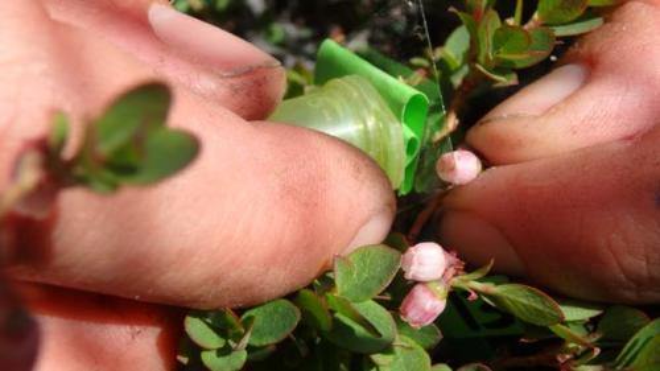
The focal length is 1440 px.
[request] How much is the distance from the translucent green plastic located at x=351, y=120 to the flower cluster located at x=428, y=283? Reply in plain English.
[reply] roughly 2.9 cm
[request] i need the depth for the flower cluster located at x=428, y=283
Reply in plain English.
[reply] That's 16.7 cm.
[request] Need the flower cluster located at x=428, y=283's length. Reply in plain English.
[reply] It comes to about 1.0 cm.
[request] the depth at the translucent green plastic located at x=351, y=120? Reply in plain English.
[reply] 18.7 cm.
